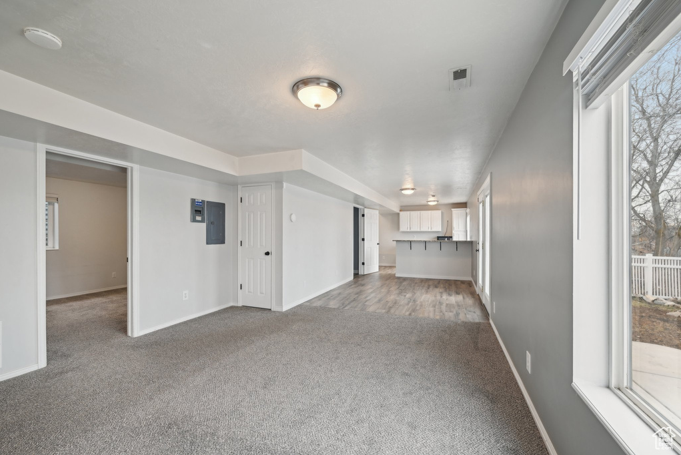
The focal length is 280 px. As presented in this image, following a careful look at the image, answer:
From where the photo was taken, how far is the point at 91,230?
5.77 m

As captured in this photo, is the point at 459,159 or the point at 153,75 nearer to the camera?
the point at 153,75

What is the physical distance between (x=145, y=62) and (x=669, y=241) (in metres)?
2.74

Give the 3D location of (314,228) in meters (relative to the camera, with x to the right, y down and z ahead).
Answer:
(-0.51, 0.02, 5.56)

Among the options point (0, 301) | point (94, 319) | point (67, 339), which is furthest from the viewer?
point (94, 319)

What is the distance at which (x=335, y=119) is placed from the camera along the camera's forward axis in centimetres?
274

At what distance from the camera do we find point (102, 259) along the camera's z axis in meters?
5.99

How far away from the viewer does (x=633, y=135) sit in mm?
1083

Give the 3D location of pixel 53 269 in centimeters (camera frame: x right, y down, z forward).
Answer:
(-532, 79, 523)

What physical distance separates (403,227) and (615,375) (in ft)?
27.8

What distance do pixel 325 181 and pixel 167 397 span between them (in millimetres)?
3248

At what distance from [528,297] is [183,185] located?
14.0 ft

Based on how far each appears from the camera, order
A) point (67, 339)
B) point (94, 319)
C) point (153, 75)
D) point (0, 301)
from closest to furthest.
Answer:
point (153, 75) → point (0, 301) → point (67, 339) → point (94, 319)

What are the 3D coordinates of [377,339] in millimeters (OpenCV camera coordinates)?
(437, 1333, 3370)

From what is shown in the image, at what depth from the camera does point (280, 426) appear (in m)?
1.82

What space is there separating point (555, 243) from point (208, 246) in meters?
4.39

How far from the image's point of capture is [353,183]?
549 centimetres

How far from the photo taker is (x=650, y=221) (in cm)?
100

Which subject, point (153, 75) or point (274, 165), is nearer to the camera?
point (153, 75)

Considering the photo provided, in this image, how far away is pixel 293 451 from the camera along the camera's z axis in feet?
5.27

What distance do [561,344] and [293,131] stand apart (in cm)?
282

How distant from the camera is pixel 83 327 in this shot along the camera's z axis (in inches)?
147

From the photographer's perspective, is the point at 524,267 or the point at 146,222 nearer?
the point at 524,267
